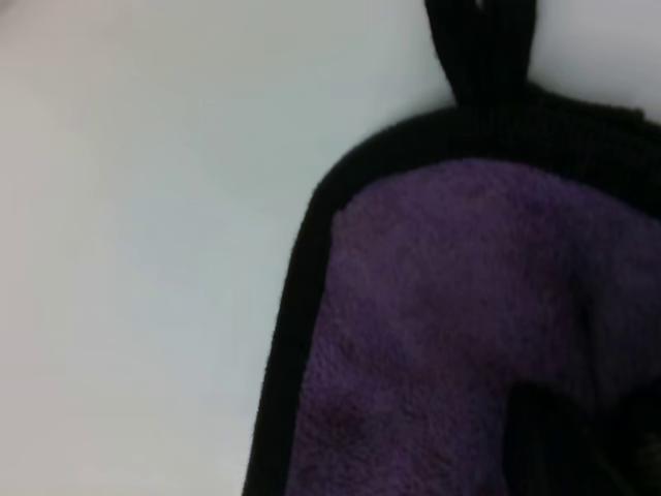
1. What's the camera depth reading for the spot at 223,313 (inches)?
The camera is 6.1 in from the spot at 223,313.
2. Estimate how far the spot at 189,101 lies from the spot at 434,116 in the physical scene. (in inches)
It comes to 2.2 in.
3. what depth is the spot at 189,101 at
(in inches)
The spot at 189,101 sits about 5.8 in away.
4. Quick check: how far is the spot at 506,276 from the spot at 223,313 (inches)?
Looks like 2.7 in.
5. Find the distance between the spot at 296,370 and the camera. (in inches)
Estimated at 5.8 in.
6. Length of the straight line joining the spot at 296,370 and the spot at 348,317 (inches)?
I get 0.7 in.
